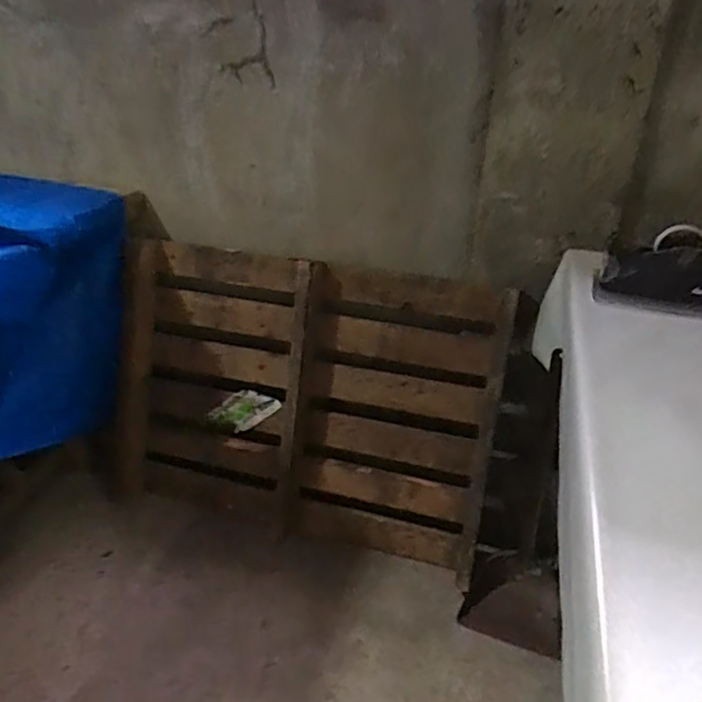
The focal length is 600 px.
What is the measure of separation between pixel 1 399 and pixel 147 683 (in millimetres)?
650

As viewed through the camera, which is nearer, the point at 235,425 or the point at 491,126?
the point at 491,126

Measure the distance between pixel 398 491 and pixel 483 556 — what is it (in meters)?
0.251

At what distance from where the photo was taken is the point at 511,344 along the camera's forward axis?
1.322m

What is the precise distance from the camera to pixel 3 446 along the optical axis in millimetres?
1180

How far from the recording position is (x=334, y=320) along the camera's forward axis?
4.762 feet

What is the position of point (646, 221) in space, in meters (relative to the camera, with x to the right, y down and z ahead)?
(0.599, -0.262, 1.223)

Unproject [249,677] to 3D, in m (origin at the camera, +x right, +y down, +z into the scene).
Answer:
(-0.211, 0.679, 1.257)

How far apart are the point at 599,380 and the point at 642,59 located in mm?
678

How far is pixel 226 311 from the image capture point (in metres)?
1.523

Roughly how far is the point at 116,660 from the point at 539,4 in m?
1.553

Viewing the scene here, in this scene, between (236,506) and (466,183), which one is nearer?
(466,183)

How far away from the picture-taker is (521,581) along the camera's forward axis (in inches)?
54.53

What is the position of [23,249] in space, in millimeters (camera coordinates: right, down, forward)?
(-619, -191, 1142)

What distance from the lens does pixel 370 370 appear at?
4.758 feet

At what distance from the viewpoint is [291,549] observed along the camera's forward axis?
1.523 m

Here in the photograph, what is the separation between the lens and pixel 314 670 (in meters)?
1.273

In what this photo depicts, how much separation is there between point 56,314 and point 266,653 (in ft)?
2.722

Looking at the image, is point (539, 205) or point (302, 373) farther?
point (302, 373)

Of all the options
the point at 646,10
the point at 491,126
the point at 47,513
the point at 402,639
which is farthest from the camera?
the point at 47,513

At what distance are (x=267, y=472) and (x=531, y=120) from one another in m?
1.046

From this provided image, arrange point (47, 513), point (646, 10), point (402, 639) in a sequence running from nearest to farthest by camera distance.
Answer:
point (646, 10), point (402, 639), point (47, 513)

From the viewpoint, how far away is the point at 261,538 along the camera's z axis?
1539 mm
